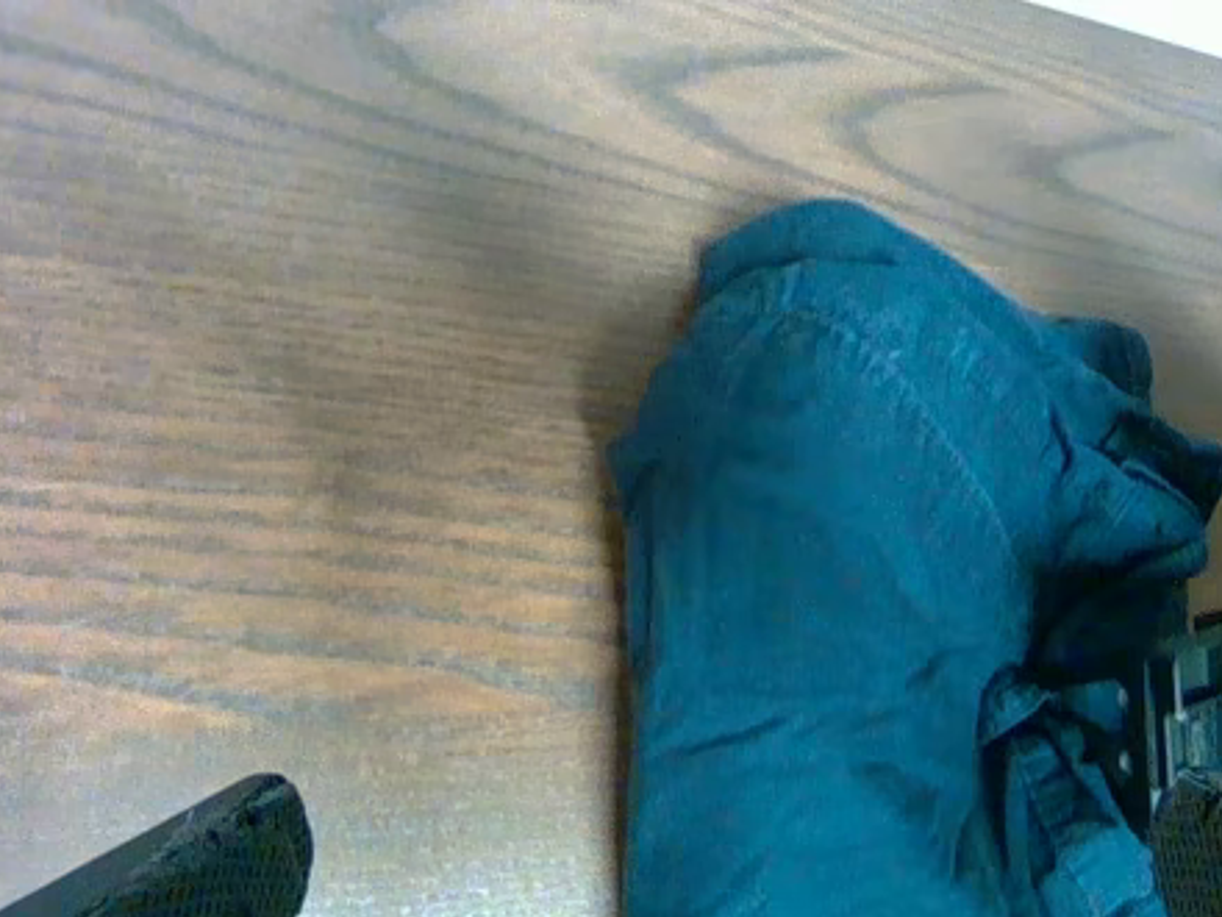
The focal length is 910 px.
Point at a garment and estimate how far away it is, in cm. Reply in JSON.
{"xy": [915, 498], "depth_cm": 30.4}
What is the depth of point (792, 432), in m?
0.293
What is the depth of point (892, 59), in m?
0.421
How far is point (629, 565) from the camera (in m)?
0.303
